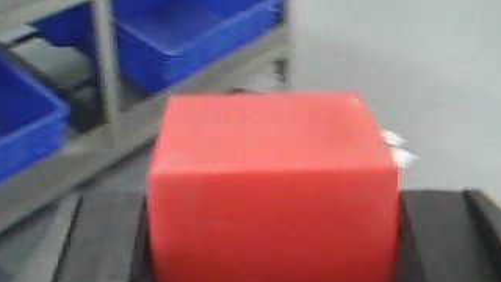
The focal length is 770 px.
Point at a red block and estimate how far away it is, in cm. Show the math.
Pixel: (276, 185)
Edges: (151, 242), (397, 236)
Size in pixels = √((397 − 151)² + (242 − 236)²) = 246 px
True size ≈ 3.3 cm
Depth = focal length × true size ÷ size in pixels = 770 × 3.3 ÷ 246 = 10.3 cm
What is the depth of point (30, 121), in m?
1.62
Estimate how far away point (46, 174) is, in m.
1.59
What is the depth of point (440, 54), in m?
2.29
